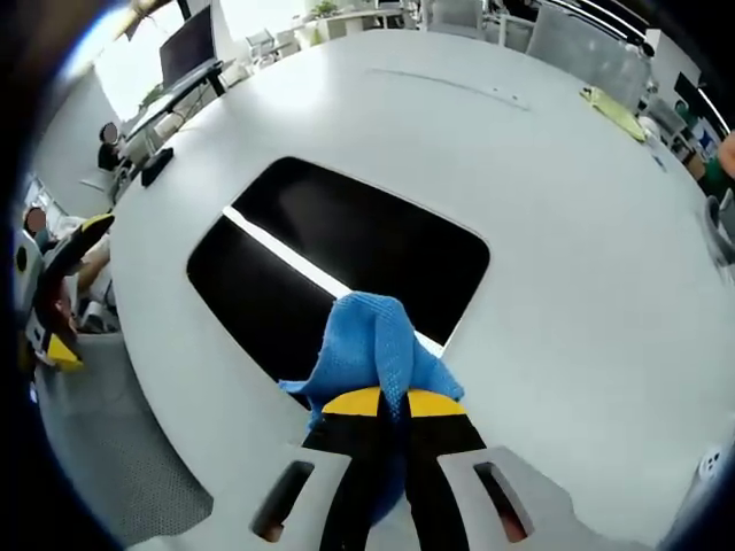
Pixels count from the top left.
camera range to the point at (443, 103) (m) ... 0.250
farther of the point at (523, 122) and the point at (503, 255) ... point at (523, 122)
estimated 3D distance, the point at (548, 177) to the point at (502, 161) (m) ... 0.053
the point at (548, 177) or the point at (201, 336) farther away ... point at (548, 177)
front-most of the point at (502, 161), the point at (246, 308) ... point at (246, 308)
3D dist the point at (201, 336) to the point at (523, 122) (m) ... 0.432
